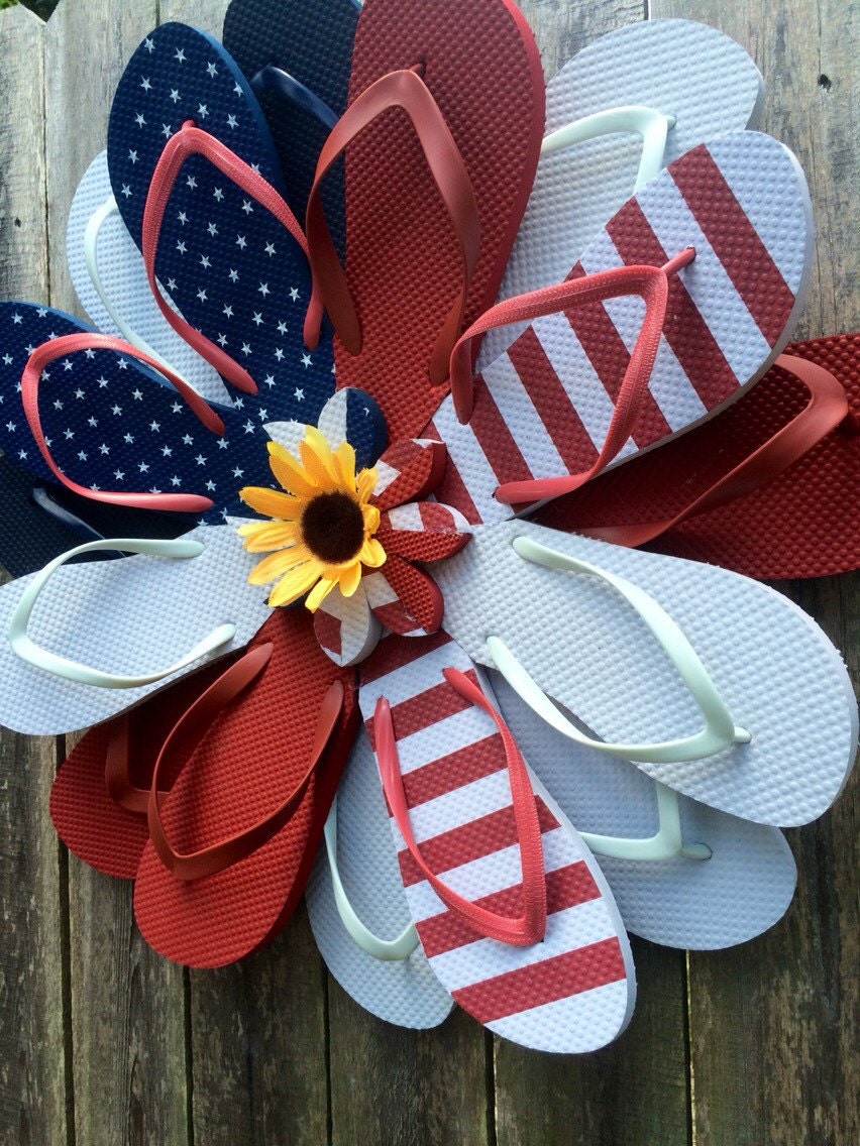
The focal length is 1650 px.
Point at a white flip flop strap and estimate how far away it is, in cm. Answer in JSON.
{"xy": [667, 642], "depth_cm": 70.6}
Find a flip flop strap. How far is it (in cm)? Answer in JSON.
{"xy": [445, 185], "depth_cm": 73.2}
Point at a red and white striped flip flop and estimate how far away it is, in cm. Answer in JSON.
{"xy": [491, 860], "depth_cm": 76.8}
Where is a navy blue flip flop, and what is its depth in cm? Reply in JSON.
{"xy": [218, 219], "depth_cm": 83.0}
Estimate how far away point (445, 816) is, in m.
0.784
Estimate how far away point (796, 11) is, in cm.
77.1
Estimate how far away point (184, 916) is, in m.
0.854
